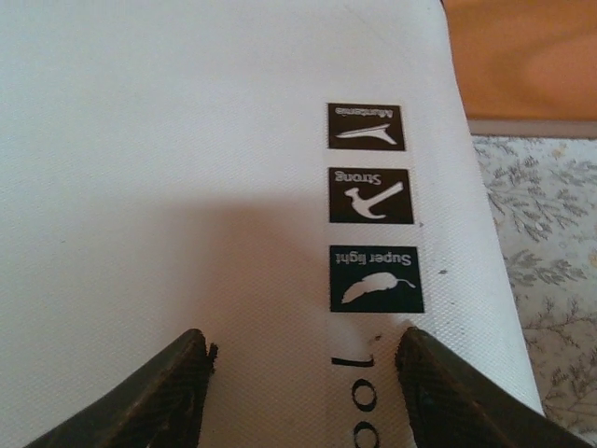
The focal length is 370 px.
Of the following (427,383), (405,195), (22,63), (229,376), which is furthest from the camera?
(22,63)

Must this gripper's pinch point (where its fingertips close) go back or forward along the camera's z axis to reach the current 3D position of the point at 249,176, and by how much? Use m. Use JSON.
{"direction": "forward", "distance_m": 0.026}

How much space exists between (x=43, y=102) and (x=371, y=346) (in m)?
0.145

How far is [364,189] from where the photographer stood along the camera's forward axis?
0.121 m

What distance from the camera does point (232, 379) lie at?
0.097 meters

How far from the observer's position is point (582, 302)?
328mm

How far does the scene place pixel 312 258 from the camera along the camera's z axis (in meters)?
0.111

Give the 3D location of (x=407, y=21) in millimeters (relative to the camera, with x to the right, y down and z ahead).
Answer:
(46, -86, 154)

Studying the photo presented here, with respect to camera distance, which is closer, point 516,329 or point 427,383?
point 427,383

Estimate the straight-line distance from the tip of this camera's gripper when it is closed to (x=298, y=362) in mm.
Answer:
6

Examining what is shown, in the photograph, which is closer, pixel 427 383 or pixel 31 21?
pixel 427 383

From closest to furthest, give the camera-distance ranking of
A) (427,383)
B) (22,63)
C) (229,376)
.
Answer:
(427,383) < (229,376) < (22,63)

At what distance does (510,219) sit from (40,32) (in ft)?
1.287

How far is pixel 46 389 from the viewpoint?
96 mm

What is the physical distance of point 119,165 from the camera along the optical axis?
123mm

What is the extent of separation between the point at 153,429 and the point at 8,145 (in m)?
0.118

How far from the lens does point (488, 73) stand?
38.4cm

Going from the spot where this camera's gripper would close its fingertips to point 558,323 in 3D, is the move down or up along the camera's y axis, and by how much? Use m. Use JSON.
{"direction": "down", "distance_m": 0.056}

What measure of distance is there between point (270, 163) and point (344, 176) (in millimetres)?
25

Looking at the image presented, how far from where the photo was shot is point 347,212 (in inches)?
4.62

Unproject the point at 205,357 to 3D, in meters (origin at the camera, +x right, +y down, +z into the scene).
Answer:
(-0.024, 0.034, 0.094)

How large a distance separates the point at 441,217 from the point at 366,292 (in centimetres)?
3.6

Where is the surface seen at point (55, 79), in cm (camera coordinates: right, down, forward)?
(-9.4, -5.5, 13.9)

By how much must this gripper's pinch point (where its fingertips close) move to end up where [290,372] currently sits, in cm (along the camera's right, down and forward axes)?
(-0.4, 0.7, 0.2)

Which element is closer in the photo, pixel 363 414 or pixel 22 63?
pixel 363 414

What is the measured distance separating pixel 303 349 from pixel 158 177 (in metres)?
0.073

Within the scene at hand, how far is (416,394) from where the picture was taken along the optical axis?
0.278ft
